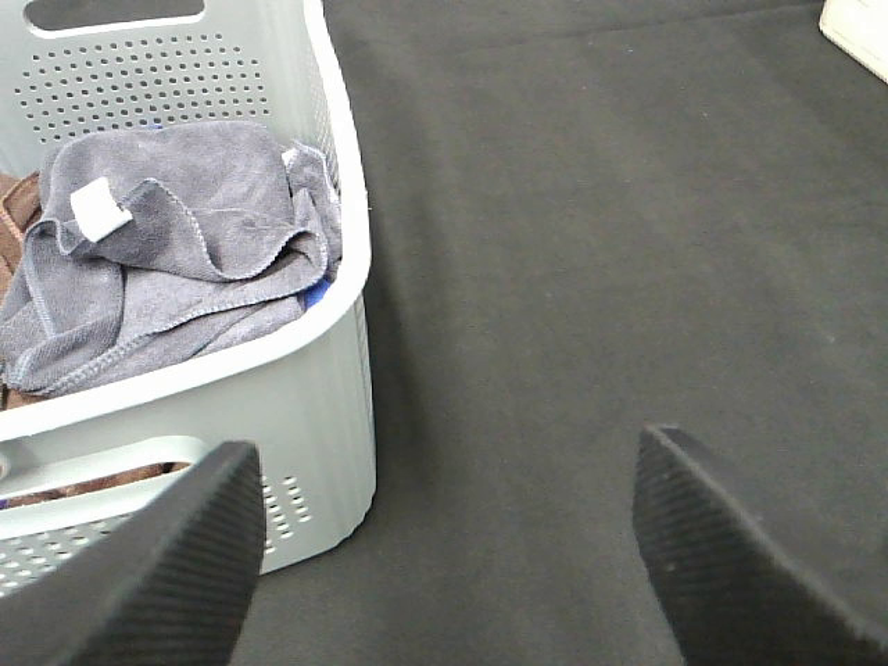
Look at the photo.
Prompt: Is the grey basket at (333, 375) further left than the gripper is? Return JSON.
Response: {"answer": true}

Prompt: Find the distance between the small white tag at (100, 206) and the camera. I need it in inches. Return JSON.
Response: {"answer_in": 15}

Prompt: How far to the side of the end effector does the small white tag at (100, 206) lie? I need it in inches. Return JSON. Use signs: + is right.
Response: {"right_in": -7}

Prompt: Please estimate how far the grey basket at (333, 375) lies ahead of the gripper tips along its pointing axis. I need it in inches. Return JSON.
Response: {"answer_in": 5}

